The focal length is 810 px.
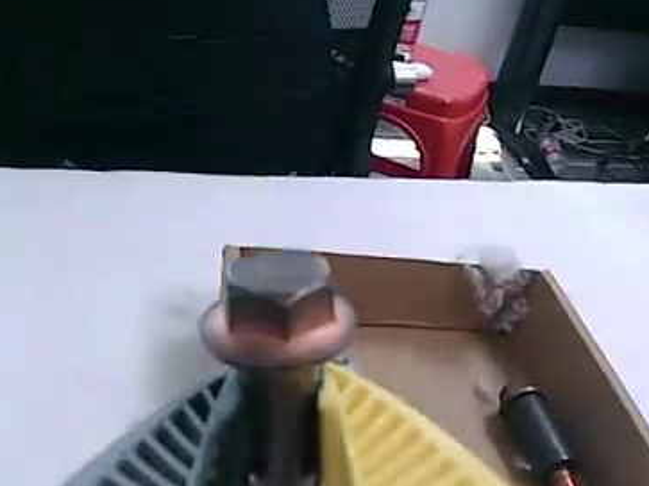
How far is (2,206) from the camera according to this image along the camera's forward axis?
44.1cm

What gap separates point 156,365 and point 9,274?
3.68 inches

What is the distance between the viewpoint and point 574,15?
2076 mm

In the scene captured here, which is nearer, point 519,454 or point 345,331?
point 345,331

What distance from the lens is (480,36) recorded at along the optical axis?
2.19 meters

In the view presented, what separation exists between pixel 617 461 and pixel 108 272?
25.3cm

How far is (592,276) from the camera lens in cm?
52.2

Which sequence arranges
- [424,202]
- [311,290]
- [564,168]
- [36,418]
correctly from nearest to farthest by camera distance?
[311,290] → [36,418] → [424,202] → [564,168]

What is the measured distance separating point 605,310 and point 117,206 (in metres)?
0.30

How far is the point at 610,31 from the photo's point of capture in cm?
220.2

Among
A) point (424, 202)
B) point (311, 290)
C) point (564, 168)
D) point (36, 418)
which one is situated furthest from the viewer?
point (564, 168)

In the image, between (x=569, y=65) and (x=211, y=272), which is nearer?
(x=211, y=272)

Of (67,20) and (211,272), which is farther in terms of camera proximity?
(67,20)

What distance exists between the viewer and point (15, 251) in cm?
40.9

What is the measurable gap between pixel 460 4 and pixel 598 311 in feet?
5.89

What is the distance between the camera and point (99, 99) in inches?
28.40

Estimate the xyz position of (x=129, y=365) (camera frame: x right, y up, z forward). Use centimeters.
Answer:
(-8.6, -5.4, 35.7)

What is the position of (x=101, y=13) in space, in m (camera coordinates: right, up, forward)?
(-0.190, 0.195, 0.681)

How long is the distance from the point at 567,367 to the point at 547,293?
0.04 meters

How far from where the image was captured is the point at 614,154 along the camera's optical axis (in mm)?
2145

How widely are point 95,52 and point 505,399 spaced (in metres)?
0.49

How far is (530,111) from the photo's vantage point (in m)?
2.25

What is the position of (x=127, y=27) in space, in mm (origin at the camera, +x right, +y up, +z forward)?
(-170, 186, 693)
